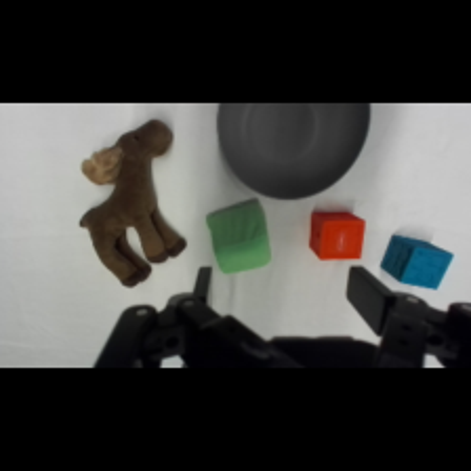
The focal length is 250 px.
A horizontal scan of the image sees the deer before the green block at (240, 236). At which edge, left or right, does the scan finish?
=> Right
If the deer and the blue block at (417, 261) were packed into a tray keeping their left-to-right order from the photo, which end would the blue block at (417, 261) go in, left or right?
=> Right
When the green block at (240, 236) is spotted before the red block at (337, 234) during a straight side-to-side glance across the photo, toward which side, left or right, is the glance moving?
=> Right
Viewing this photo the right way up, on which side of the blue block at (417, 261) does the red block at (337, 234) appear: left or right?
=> Left
